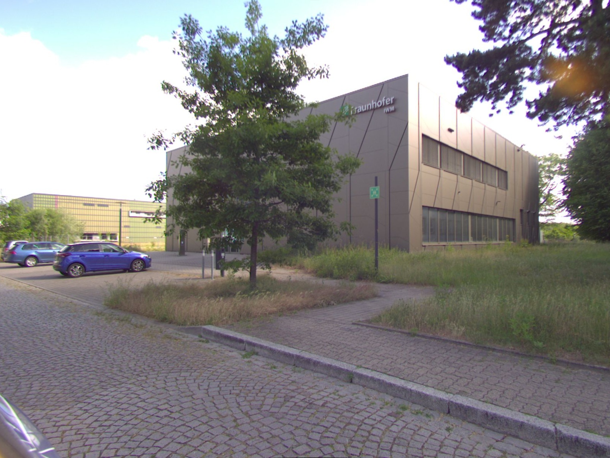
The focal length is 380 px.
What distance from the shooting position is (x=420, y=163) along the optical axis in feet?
69.5

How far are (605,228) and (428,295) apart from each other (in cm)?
4049

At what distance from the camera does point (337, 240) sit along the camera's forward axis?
1069cm

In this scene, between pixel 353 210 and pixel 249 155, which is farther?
pixel 353 210

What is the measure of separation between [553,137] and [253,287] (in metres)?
8.44

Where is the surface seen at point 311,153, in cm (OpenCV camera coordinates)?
(16, -183, 949)

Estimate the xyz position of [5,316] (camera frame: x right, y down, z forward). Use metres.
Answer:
(-6.10, 1.73, 7.97)

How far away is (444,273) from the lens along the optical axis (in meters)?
12.6

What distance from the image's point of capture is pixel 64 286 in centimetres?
1421

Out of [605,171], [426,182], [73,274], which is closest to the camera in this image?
[73,274]

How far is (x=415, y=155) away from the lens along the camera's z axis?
68.1ft

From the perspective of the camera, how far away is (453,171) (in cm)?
2489

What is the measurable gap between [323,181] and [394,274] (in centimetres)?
539

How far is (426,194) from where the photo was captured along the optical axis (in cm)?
2159

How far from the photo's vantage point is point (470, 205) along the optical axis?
26.3m

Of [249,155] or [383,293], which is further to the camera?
[383,293]

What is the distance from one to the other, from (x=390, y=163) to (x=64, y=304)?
16420mm

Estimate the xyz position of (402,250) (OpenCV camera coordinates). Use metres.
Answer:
(5.27, 1.15, 20.25)

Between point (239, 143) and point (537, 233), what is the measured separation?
42.4 meters

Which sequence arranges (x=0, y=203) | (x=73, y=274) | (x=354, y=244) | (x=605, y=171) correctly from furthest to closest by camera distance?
(x=605, y=171)
(x=0, y=203)
(x=354, y=244)
(x=73, y=274)

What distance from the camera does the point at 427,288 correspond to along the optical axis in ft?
36.3

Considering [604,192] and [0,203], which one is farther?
[604,192]

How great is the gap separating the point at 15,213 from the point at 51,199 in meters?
54.0
